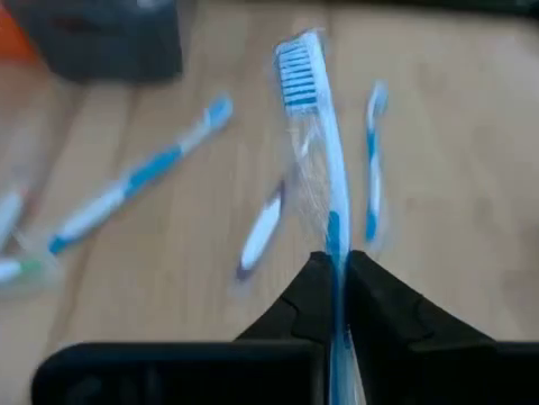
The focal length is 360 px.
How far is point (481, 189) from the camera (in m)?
0.317
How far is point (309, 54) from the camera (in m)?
0.125
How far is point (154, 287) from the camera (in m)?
0.239
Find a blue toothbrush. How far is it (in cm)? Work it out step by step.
Pixel: (92, 214)
Opposite edges: (48, 249), (232, 103)
Apparent size = sqrt((232 - 48)^2 + (249 - 103)^2) = 235 px
True size ≈ 18.3 cm
Depth = focal length * true size / apparent size = 360 * 18.3 / 235 = 28.0 cm
